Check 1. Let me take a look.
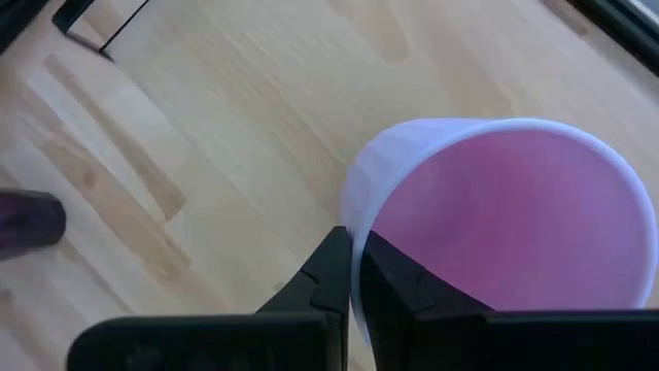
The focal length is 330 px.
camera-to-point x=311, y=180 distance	19 cm
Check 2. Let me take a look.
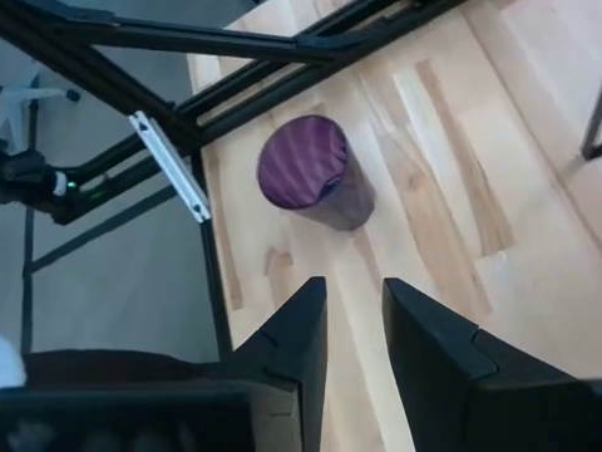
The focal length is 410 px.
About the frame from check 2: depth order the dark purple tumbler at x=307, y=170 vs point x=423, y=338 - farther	the dark purple tumbler at x=307, y=170
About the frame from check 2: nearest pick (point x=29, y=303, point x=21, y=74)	point x=29, y=303
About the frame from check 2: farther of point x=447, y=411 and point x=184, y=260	point x=184, y=260
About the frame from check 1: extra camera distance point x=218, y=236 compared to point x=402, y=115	16 cm
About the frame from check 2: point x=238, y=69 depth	56 cm
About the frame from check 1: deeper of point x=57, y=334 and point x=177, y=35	point x=57, y=334
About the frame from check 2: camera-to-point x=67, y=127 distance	240 cm
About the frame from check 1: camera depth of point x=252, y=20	20 cm
